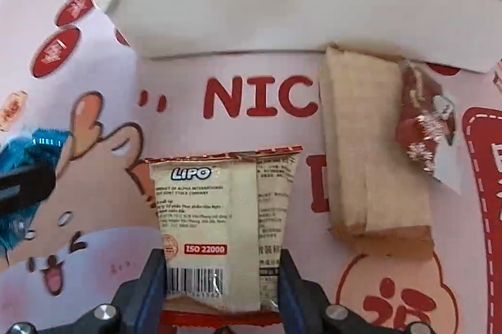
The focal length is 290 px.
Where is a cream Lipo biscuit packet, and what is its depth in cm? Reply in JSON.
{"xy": [224, 223], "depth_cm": 10.7}
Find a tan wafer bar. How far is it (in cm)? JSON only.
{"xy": [366, 148], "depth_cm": 13.3}
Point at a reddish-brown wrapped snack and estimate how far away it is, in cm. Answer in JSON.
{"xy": [424, 120], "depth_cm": 12.2}
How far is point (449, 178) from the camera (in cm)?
11.7
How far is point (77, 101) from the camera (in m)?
0.190
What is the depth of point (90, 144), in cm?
17.5
